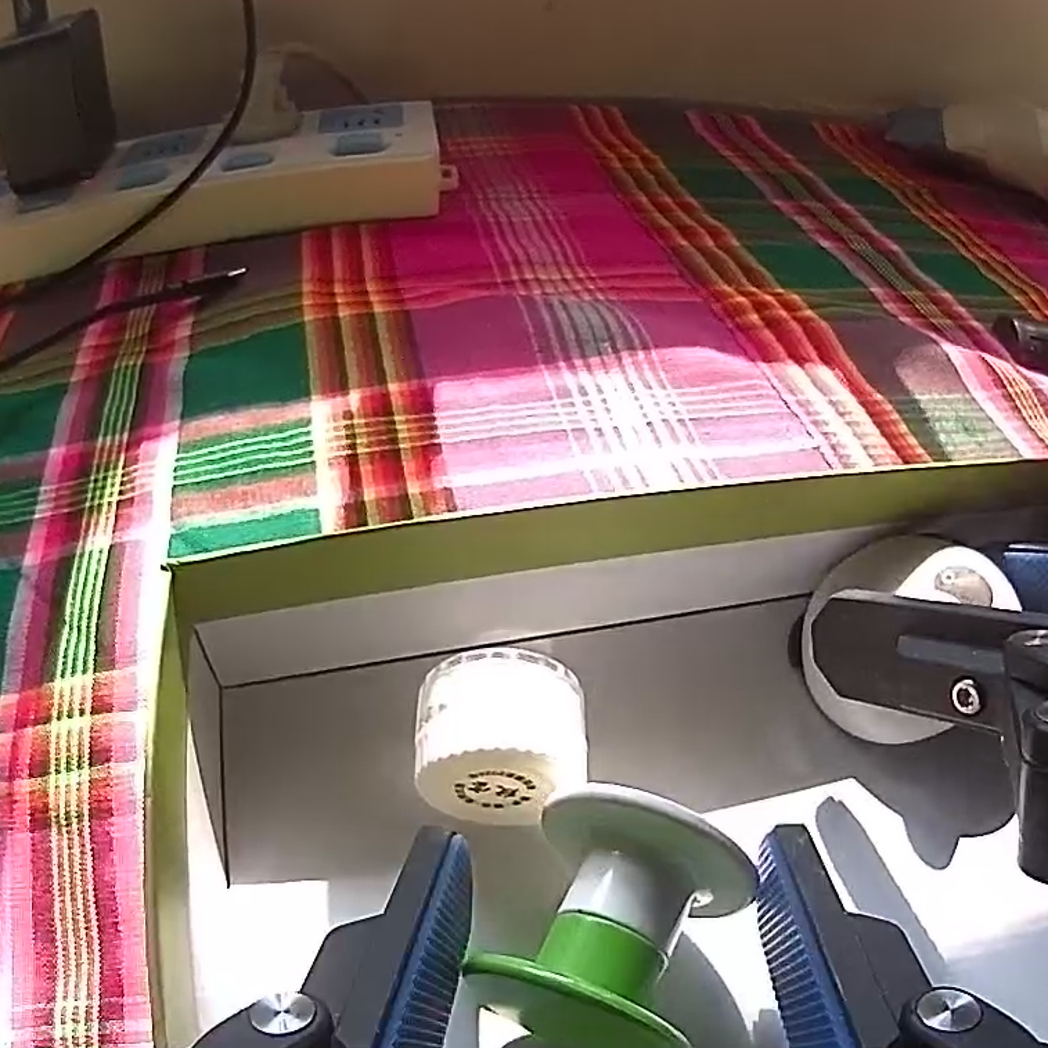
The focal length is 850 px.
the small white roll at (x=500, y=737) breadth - 0.026 m
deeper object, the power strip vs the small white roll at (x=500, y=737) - the power strip
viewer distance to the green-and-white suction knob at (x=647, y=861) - 0.110 m
